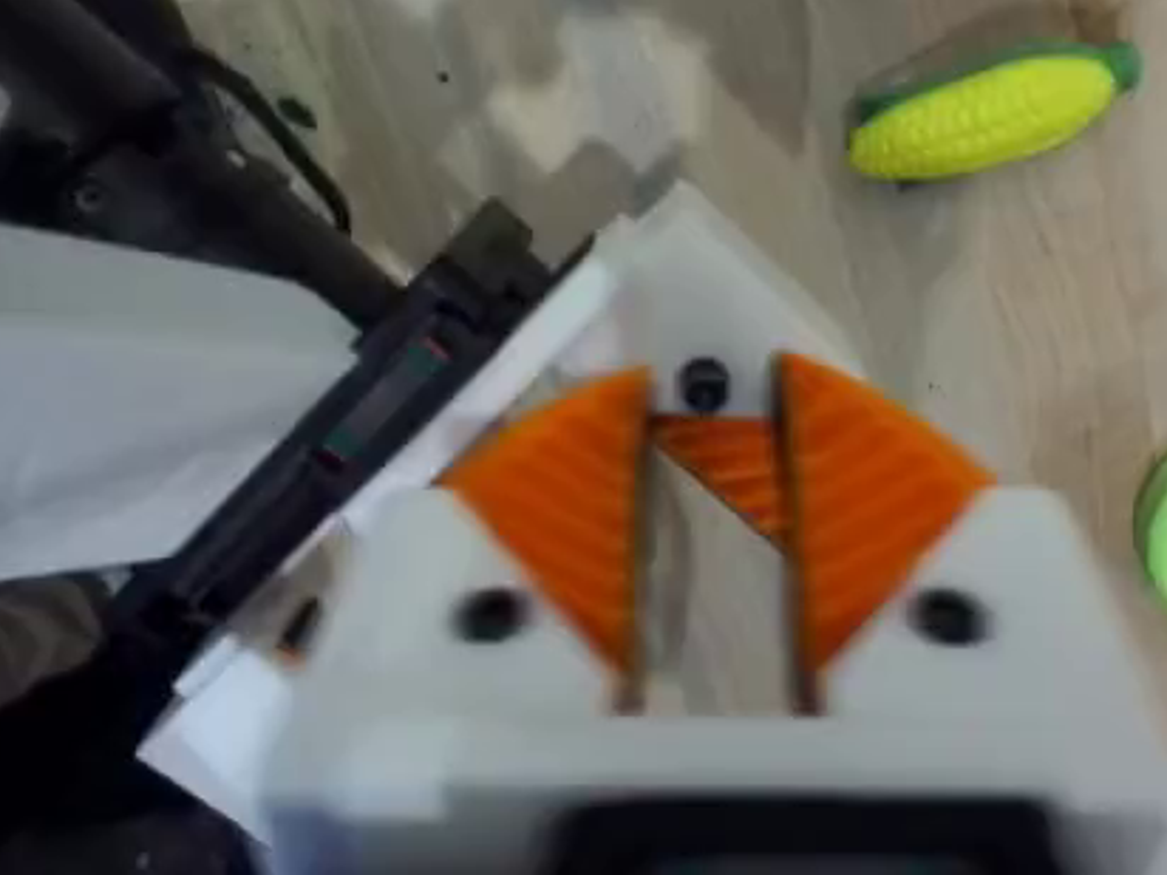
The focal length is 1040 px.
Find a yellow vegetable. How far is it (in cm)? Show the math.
Position in the image: (972, 123)
Edge pixels: (850, 160), (1141, 65)
Size in pixels = √((1141 - 850)² + (160 - 65)²) = 306 px
True size ≈ 9.4 cm
Distance from the camera = focal length · true size / size in pixels = 1040 · 9.4 / 306 = 31.9 cm
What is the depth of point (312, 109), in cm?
36.6
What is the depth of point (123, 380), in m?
0.150
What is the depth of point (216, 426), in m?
0.173
